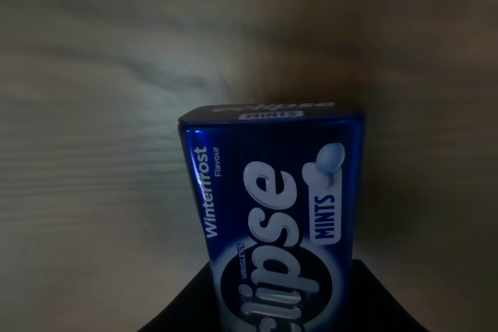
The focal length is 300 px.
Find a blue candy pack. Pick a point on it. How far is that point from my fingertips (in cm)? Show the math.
Where the fingertips would meet: pixel (294, 261), depth ≈ 9.9 cm
Blue candy pack: pixel (273, 153), depth ≈ 6.1 cm
Forward = object depth - fingertip depth = 6.1 - 9.9 = -3.8 cm
Right of the fingertips ≈ -0.4 cm
Down from the fingertips ≈ -3.4 cm
Straight-line distance = sqrt(forward^2 + right^2 + down^2) = sqrt((-3.8)^2 + (-0.4)^2 + (-3.4)^2) = 5.1 cm
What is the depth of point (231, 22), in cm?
10.7
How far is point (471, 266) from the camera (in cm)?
13.5
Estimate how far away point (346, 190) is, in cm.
6.4
